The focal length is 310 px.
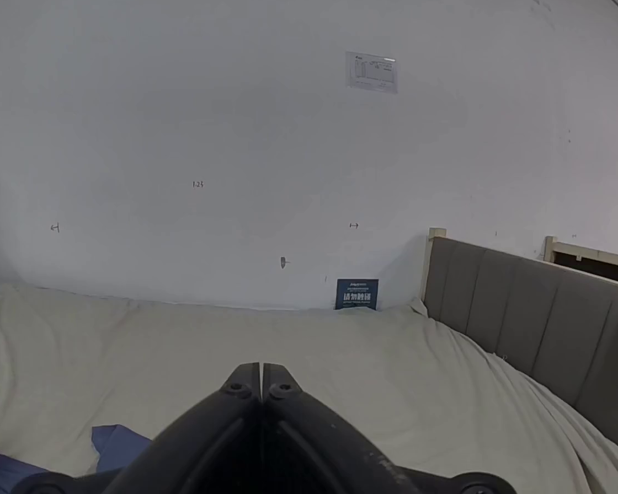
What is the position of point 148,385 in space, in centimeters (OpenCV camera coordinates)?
(-33.2, 30.2, 56.6)

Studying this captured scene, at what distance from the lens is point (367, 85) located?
1152 millimetres

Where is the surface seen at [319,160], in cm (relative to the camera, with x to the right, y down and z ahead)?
(4.3, -33.0, 116.5)

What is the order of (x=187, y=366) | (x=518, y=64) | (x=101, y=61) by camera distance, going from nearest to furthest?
(x=187, y=366) < (x=101, y=61) < (x=518, y=64)

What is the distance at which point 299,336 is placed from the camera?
93.0cm

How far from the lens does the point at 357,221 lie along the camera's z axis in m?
1.225

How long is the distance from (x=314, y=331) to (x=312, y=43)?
1088mm

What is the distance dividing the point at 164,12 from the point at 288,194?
0.945 m

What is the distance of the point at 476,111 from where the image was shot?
1.250 meters

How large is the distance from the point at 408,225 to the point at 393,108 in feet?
1.597

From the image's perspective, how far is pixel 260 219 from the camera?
1.159m

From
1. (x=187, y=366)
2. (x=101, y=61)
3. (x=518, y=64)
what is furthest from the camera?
(x=518, y=64)

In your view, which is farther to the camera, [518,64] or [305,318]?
[518,64]

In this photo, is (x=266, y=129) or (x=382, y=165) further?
(x=382, y=165)

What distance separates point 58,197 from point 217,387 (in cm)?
105.4

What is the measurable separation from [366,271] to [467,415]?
30.46 inches

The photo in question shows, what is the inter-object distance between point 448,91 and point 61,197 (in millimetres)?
1742

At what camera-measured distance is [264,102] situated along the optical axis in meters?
1.096

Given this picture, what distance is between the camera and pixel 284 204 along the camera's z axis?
1.167 metres

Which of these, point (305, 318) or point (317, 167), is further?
point (317, 167)

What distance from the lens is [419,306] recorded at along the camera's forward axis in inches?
46.87

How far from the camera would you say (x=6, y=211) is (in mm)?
954

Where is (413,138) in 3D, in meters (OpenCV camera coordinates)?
(0.442, -0.442, 1.217)
